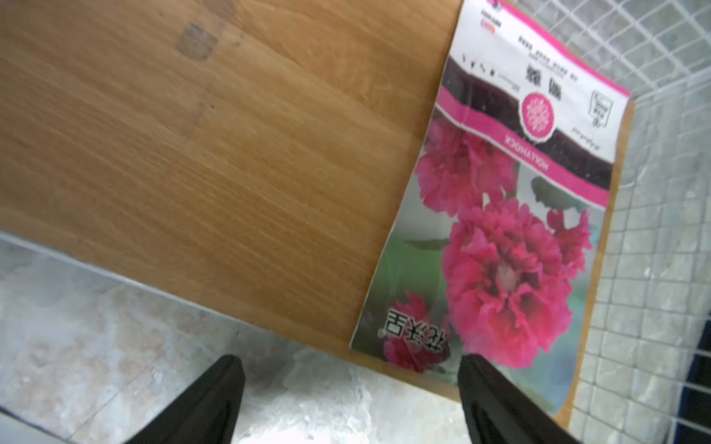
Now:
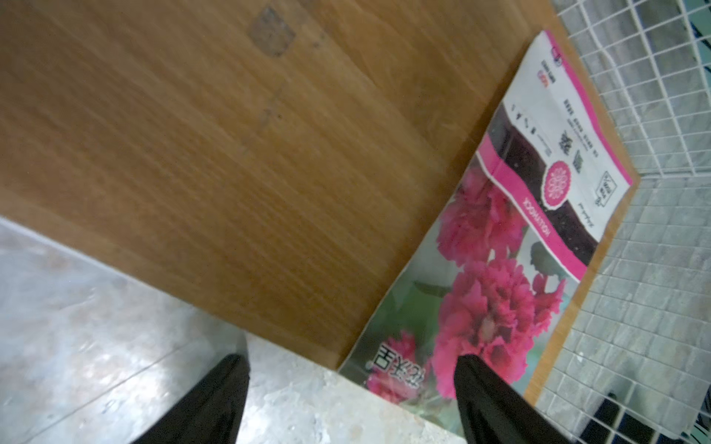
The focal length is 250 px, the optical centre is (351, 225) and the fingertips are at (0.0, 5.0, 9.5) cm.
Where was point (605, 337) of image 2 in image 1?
[674, 248]
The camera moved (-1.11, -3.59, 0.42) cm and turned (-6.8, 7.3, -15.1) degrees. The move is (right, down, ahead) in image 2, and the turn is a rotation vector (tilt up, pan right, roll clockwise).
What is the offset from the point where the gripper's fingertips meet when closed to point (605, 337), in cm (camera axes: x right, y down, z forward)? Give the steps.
In image 1: (674, 248)
Lens distortion: small, but non-square pixels can throw off triangulation
Depth by eye ≈ 21.4 cm
Right of the camera ≈ 21.9 cm
Down from the camera ≈ 9.0 cm
From the fingertips = (right, down, depth) - fingertips = (21.9, 9.0, 21.4) - (0.0, 5.0, 9.5) = (21.9, 4.0, 11.9) cm
Between the fingers? no
